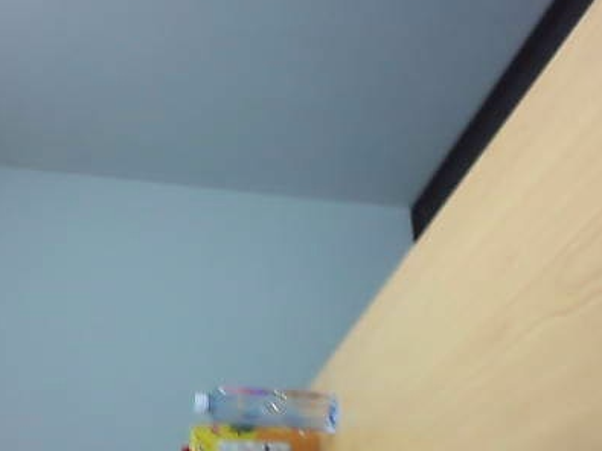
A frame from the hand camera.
### Which one is more distant from the lens: pixel (107,22) or pixel (375,247)? Tell me briefly.
Pixel (375,247) is deeper.

### Estimate the distance from the camera to pixel (188,288). Use feet. Tell me briefly.
Close to 7.9 feet.

### From the camera, how far is pixel (224,66)? Use feet. Tell me briefly.
Close to 6.9 feet.

### Tell me how far into the scene pixel (156,447) sits, measured from the camera. Use feet. Tell me briefly.
It's roughly 6.9 feet from the lens.

